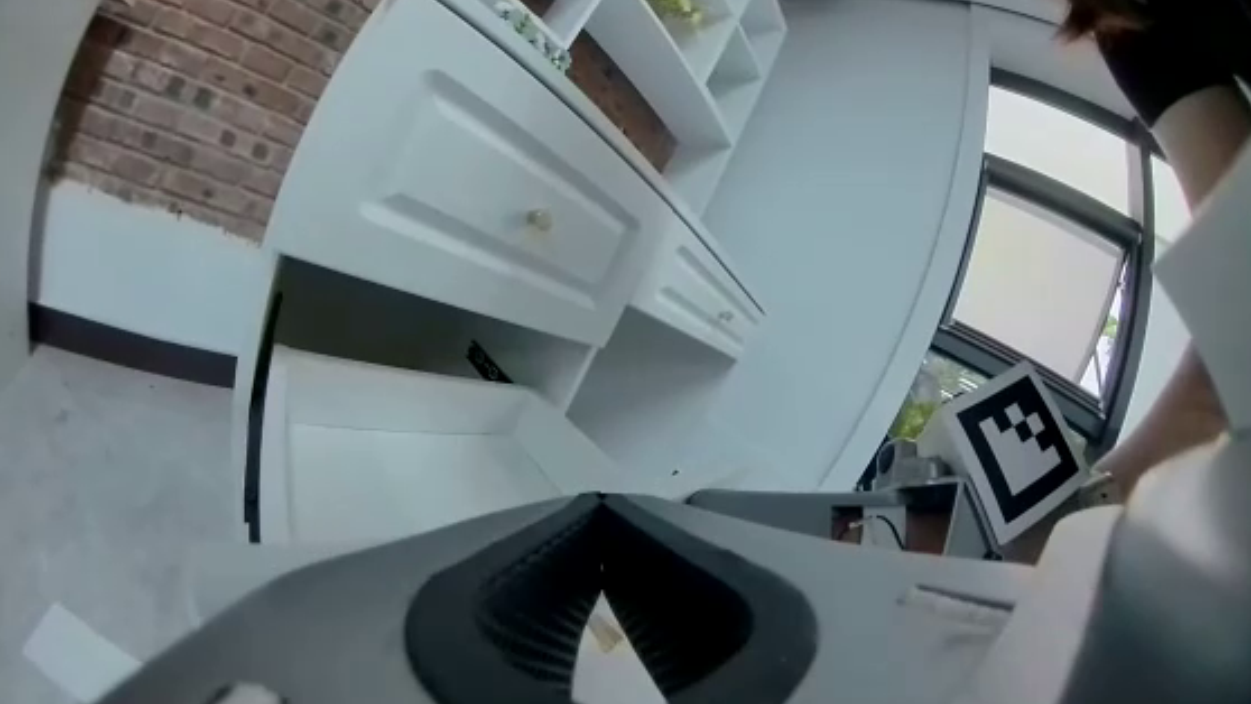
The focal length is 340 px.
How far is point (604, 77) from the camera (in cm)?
97.8
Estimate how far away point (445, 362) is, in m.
0.694
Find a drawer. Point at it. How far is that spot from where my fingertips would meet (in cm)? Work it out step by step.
Where the fingertips would meet: pixel (623, 485), depth ≈ 11.0 cm
Drawer: pixel (687, 292), depth ≈ 55.9 cm
Forward = object depth - fingertip depth = 55.9 - 11.0 = 44.9 cm
Right of the fingertips ≈ 13.9 cm
Down from the fingertips ≈ -11.7 cm
Total distance = √(forward² + right² + down²) = √(44.9² + 13.9² + (-11.7)²) = 48.4 cm
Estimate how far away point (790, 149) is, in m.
1.195
